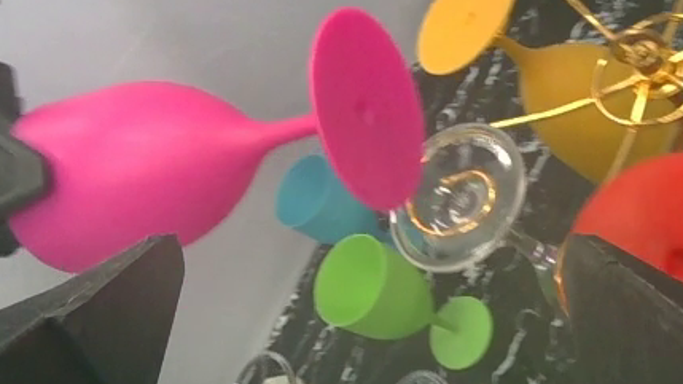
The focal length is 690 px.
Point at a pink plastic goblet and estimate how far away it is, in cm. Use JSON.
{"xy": [156, 152], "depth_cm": 27.2}
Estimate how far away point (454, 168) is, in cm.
31.4
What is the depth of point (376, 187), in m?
0.24
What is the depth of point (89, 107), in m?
0.28
